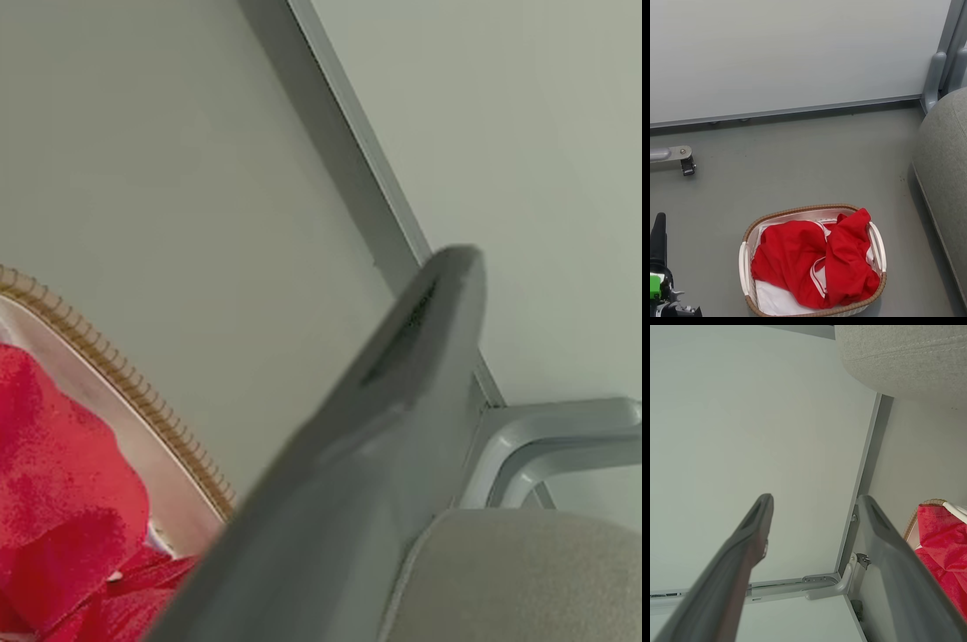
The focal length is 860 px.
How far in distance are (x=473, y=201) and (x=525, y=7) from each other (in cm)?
20.6

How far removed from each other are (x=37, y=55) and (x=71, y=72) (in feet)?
0.086

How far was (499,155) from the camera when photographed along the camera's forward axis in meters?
0.783

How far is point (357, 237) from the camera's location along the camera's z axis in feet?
3.118

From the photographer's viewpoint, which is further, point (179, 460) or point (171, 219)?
point (171, 219)

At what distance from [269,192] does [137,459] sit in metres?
0.385

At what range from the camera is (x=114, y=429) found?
507mm

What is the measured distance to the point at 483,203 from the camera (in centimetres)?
82.7

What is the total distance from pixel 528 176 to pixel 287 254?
0.238 m

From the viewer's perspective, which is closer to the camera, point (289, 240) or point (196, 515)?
point (196, 515)

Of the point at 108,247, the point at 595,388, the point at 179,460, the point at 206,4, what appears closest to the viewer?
the point at 179,460

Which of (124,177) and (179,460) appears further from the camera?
(124,177)

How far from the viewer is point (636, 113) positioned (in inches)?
27.55

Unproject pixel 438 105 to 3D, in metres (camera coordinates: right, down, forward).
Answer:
(0.102, -0.197, 0.779)

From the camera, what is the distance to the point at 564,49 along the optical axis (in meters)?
0.692

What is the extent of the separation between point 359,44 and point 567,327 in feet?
1.161

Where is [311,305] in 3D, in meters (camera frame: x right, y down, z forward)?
(-0.007, -0.017, 0.876)

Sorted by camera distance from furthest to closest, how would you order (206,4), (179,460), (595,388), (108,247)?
(595,388)
(206,4)
(108,247)
(179,460)

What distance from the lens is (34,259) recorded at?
2.116 ft

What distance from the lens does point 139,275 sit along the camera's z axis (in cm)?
71.4

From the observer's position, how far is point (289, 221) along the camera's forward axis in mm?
863

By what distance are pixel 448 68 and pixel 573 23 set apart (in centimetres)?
12.2

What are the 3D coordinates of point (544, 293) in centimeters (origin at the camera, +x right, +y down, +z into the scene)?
(22.4, -3.0, 86.6)
